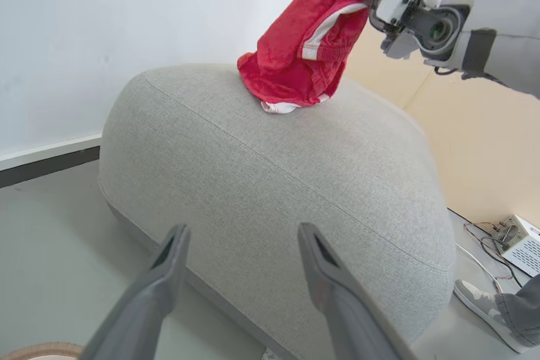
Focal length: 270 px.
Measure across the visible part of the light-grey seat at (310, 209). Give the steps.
Real size ~ 50.7 cm
Endpoints: (145, 72), (437, 315)
Size in pixels = sqrt((437 - 145)**2 + (315 - 72)**2) = 380 px
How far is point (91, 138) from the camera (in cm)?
64.7
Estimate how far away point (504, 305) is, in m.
0.761
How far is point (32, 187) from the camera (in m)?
0.561
